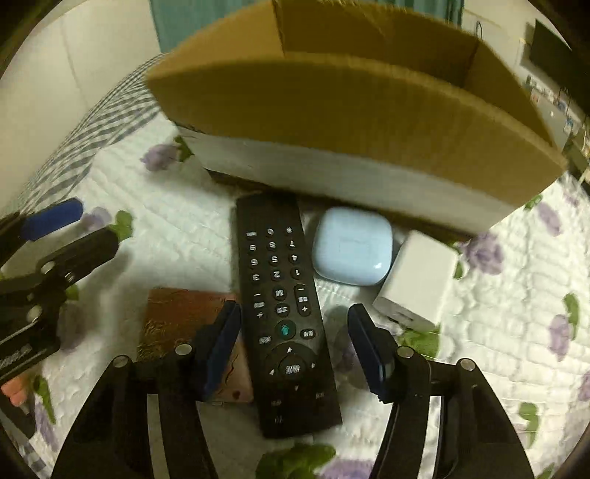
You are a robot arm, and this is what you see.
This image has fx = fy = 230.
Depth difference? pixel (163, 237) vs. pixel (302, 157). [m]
0.042 meters

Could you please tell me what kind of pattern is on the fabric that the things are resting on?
Purple flowers with green leaves

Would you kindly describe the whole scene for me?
Several small things lie on a white quilted cloth with a floral print, including a black remote control, a light blue rounded case, a white box-shaped item and a flat brown square item. A cardboard box sits behind them. Black gripper fingers reach in from the bottom, and another black mechanical part is visible at the left.

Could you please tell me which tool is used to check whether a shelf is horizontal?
A spirit level

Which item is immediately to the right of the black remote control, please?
The light blue rounded case

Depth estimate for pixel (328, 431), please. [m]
0.089 meters

